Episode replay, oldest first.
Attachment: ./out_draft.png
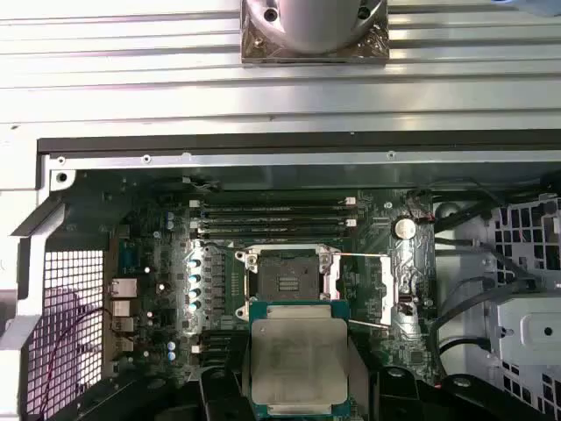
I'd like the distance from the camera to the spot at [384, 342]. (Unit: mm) 331
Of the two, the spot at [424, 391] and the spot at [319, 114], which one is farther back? spot at [319, 114]
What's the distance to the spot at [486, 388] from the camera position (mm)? 102
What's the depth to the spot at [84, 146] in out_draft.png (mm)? 198
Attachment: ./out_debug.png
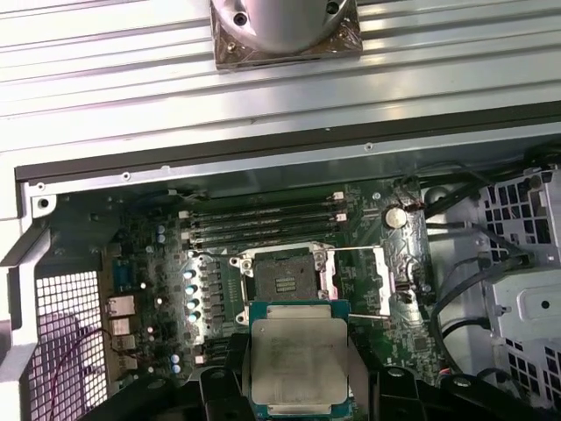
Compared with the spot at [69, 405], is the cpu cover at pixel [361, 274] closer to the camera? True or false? false
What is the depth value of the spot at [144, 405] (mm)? 96
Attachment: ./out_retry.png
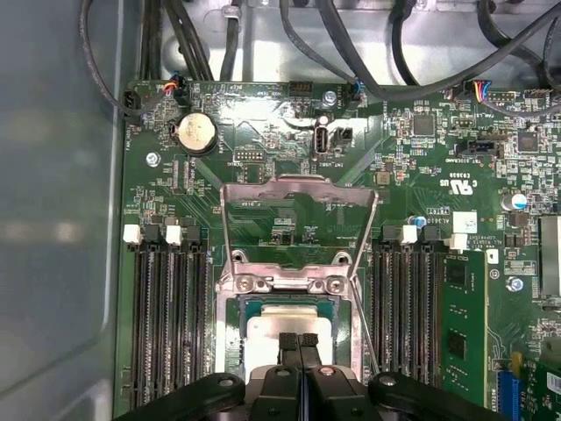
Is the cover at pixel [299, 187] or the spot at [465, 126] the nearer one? cover at pixel [299, 187]
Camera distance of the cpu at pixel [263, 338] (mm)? 170
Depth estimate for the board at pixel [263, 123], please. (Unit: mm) 188
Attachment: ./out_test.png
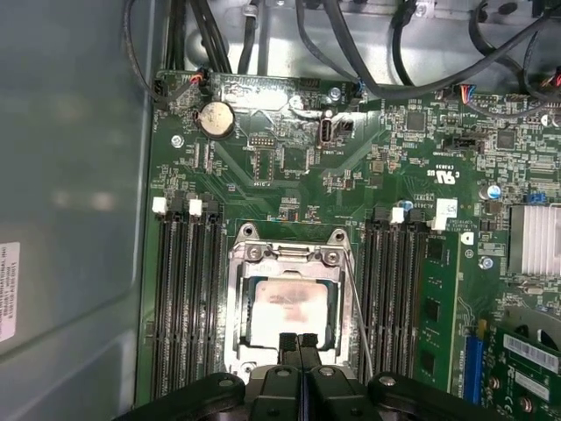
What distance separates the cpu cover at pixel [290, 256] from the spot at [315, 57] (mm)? 131
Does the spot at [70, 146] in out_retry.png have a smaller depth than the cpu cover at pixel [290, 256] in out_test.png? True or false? true
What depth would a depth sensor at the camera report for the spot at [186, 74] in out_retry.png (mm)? 204
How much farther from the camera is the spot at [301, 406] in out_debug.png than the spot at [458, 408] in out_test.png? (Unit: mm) 60
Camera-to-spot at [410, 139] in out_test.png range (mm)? 215
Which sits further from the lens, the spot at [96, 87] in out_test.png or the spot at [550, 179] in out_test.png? spot at [550, 179] in out_test.png
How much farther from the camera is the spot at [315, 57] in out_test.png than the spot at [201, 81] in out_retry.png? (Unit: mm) 39
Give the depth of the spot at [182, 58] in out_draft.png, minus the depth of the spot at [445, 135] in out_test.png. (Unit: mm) 165
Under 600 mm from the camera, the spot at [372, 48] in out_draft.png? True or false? true
